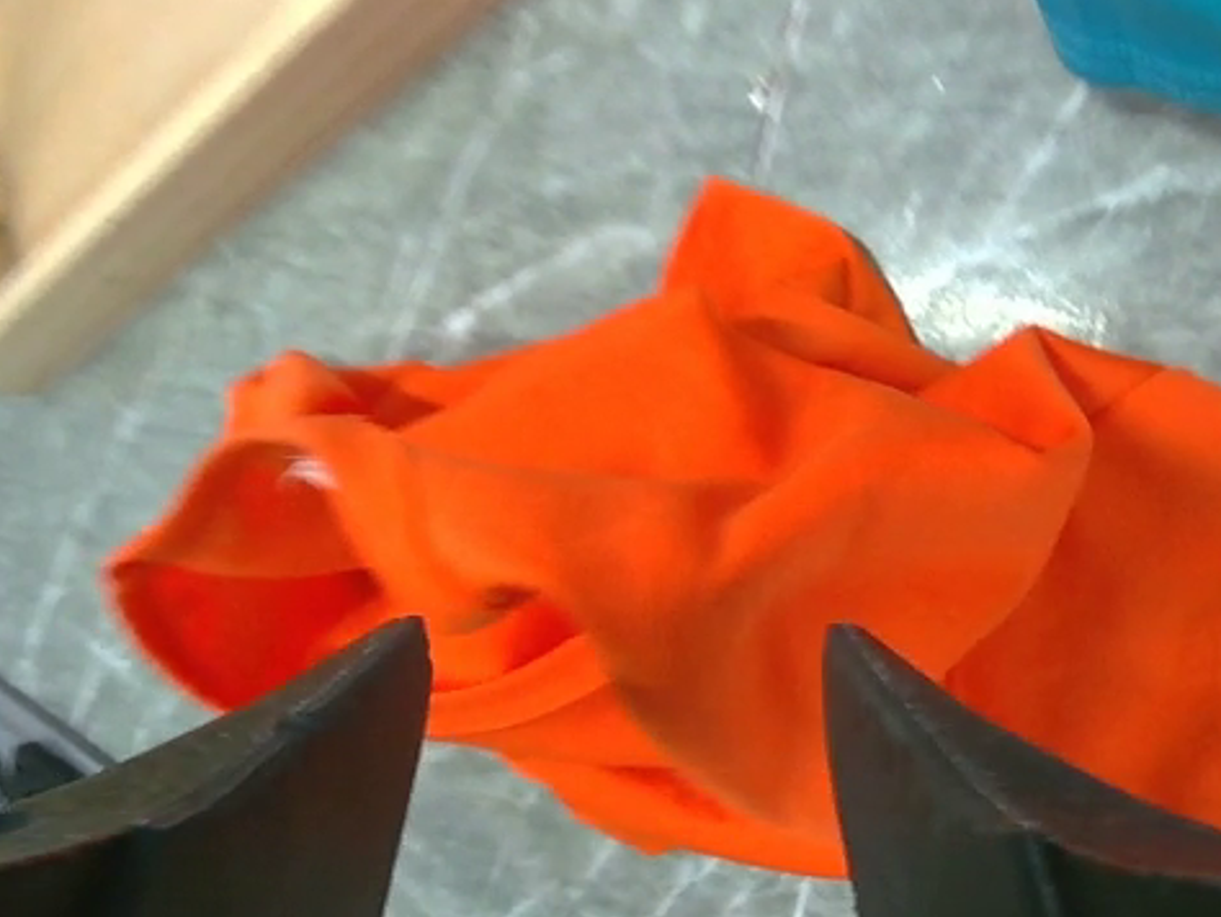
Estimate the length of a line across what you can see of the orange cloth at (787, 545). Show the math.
Real size ≈ 18.2 cm
Endpoints: (689, 846), (877, 271)
Apparent size = √((877 - 689)² + (846 - 271)²) = 605 px
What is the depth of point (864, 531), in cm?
17.5
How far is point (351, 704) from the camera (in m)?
0.115
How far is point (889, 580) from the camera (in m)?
0.182
